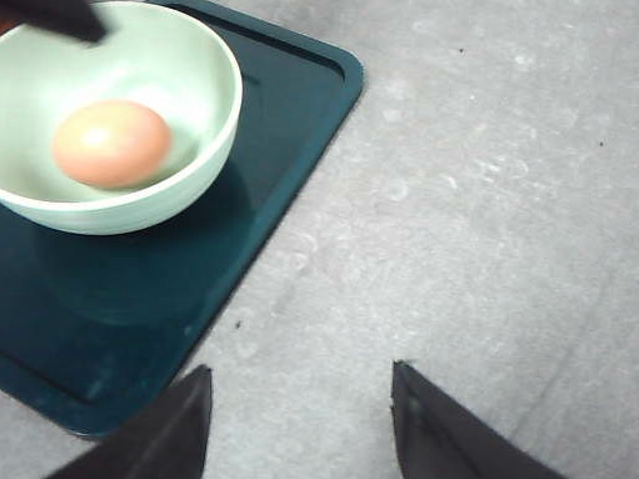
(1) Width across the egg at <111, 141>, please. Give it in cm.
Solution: 5.5 cm
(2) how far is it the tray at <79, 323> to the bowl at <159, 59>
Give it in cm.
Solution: 14.2 cm
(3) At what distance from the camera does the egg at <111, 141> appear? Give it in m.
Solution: 0.265 m
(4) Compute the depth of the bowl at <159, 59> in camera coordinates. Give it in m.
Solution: 0.300 m
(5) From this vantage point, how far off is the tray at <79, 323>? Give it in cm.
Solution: 26.7 cm
